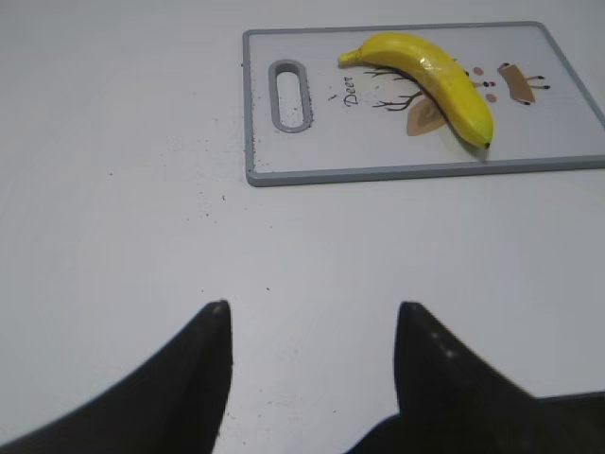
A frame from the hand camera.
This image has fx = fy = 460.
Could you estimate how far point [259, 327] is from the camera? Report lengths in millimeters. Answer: 345
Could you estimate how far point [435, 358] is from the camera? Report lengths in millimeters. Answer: 90
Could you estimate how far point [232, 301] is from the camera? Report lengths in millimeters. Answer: 358
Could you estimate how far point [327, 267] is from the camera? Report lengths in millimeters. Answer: 374
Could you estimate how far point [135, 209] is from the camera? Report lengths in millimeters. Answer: 408
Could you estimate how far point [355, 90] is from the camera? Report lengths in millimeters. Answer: 491
